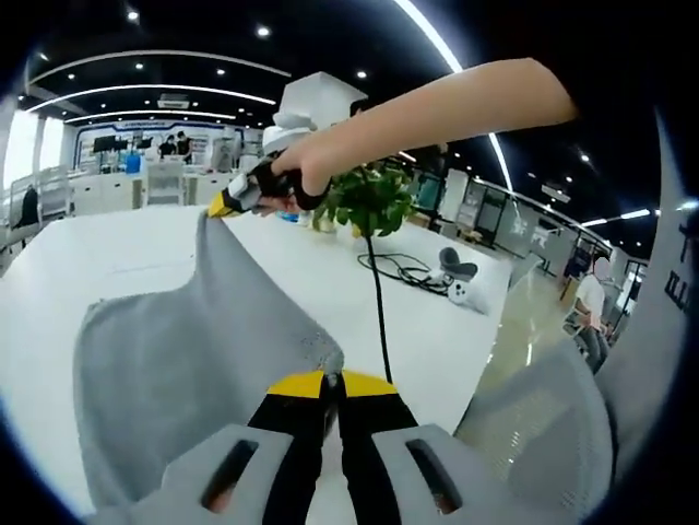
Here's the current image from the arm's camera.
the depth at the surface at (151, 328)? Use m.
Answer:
0.24 meters or so.
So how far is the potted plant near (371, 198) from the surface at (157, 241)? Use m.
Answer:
My estimate is 0.66 meters.
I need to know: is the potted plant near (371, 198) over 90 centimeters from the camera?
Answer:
no
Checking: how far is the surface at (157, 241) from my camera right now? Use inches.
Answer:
Around 19 inches.
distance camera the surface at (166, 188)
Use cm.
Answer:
Maybe 194 centimeters.
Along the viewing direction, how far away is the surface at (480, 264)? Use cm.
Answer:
Its depth is about 113 centimeters.
